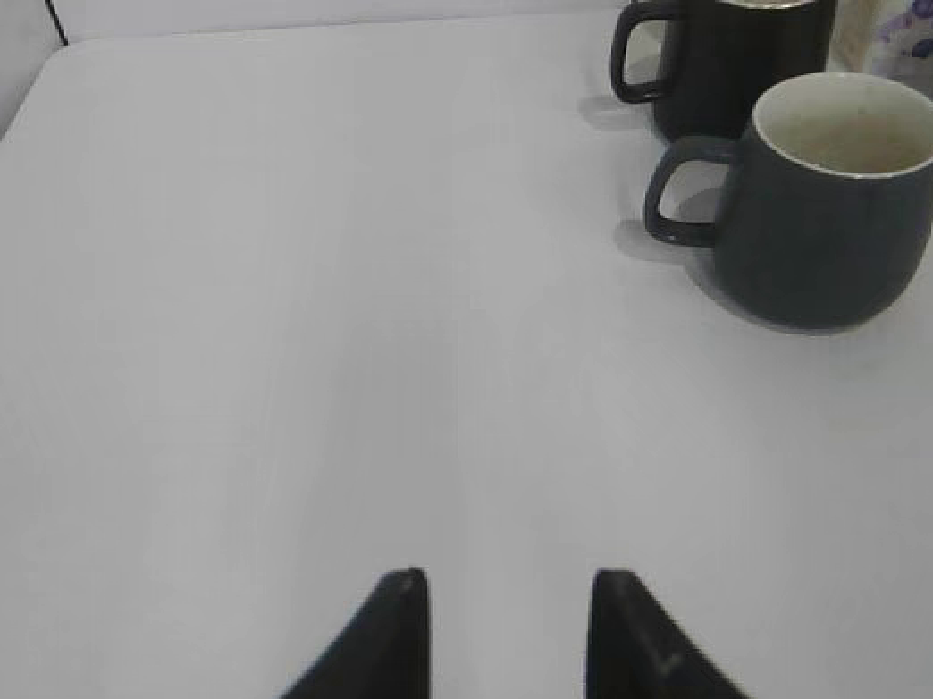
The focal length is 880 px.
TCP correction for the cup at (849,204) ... Right 137 millimetres / up 23 millimetres
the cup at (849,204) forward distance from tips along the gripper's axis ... 251 millimetres
